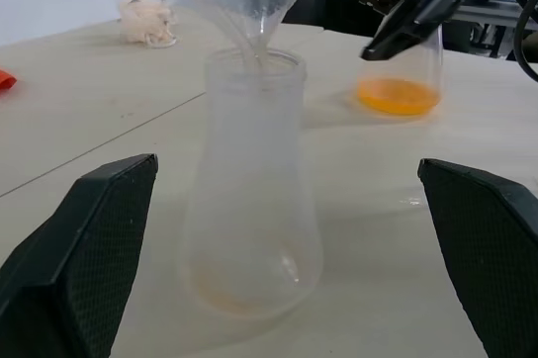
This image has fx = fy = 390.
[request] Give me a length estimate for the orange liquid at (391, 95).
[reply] 9.2 centimetres
